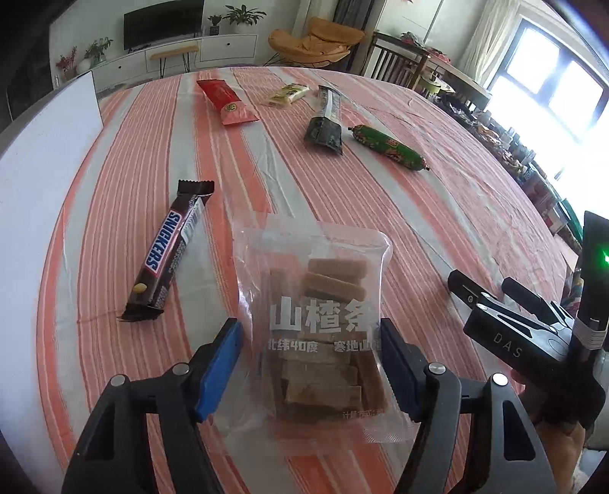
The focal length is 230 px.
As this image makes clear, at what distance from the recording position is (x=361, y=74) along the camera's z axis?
1.800 m

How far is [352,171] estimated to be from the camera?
0.721ft

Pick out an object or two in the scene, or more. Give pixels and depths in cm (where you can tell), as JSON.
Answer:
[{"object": "red packet", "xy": [228, 102], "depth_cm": 21.6}, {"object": "green sausage", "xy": [388, 146], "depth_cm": 24.0}, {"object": "white board", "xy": [41, 160]}, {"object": "long black packet", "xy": [326, 121], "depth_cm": 24.0}, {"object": "yellow packet", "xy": [287, 95], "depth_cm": 26.9}]

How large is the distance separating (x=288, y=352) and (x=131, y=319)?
9.7 cm

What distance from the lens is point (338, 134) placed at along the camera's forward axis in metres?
0.240

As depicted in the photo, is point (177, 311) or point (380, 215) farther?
point (380, 215)

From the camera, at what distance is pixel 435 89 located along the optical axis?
52.04 inches

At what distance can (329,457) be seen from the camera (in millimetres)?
96

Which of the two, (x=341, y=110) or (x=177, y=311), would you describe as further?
(x=341, y=110)

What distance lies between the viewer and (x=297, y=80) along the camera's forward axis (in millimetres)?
355

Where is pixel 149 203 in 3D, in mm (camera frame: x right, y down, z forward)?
(-128, -47, 154)

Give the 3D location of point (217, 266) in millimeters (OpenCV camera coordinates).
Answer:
(-57, 3, 141)

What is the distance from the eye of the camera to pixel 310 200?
0.613 ft

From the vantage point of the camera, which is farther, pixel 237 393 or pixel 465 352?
pixel 465 352

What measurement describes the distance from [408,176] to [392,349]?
223 millimetres

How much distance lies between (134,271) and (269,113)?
0.248 meters

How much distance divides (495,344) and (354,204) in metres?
0.154

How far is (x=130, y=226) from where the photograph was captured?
0.459ft
